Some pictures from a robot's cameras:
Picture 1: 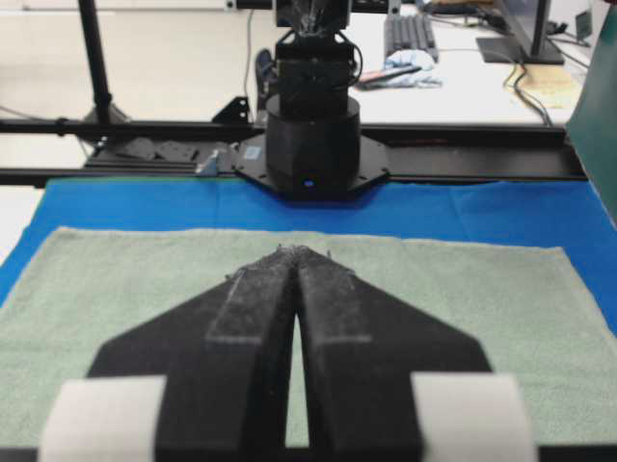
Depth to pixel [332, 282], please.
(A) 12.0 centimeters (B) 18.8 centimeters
A

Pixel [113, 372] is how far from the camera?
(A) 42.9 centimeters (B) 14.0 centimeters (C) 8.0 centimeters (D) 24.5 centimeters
C

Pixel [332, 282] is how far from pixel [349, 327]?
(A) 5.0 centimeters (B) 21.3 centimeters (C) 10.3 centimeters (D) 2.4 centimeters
D

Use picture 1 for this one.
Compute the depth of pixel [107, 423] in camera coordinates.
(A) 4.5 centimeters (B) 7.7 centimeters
B

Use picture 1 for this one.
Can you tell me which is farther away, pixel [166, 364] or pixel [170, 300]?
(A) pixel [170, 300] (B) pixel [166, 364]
A

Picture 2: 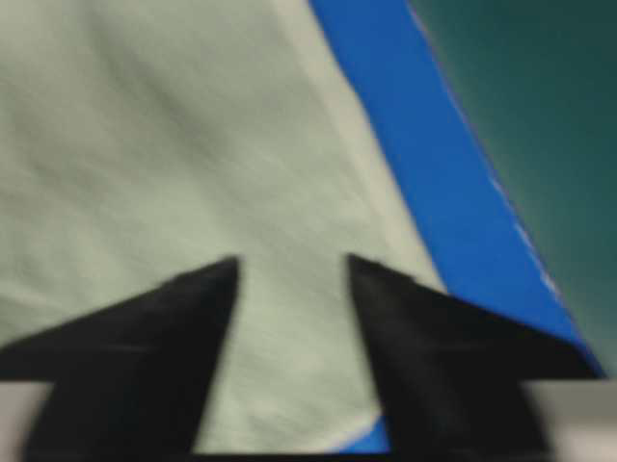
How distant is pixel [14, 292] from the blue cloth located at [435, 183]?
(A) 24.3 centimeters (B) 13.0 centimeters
A

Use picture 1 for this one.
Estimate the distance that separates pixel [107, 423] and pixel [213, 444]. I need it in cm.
1.3 centimeters

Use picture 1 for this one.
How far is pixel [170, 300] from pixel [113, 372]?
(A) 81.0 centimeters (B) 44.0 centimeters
B

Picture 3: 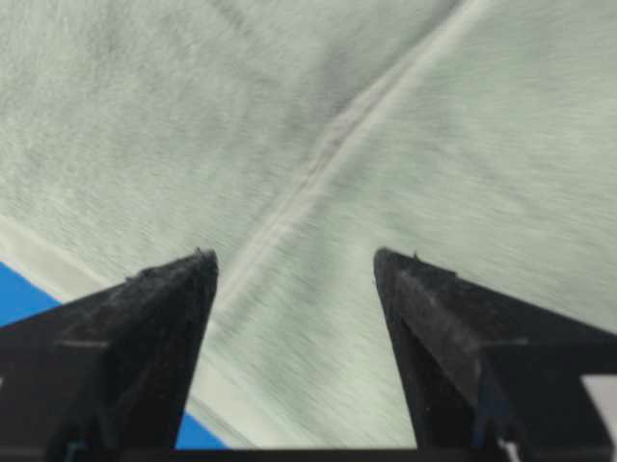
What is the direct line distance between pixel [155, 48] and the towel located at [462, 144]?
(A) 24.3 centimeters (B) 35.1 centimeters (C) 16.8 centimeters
C

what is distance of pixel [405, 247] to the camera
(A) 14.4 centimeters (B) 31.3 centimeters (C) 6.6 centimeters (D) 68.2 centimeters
B

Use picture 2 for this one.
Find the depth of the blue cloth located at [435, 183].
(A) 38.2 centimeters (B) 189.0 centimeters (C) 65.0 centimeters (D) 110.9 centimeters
A

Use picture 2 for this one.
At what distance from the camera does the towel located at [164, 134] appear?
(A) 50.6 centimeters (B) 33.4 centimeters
B

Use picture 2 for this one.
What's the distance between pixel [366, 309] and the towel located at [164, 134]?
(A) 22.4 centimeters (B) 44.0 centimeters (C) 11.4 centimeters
A

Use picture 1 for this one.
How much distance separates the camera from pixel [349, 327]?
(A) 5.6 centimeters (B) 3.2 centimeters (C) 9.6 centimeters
C

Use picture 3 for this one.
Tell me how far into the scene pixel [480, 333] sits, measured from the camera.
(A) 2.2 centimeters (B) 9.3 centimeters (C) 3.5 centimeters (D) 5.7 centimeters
B

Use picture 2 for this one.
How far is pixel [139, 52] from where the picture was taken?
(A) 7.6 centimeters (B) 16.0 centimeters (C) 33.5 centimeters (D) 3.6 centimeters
C

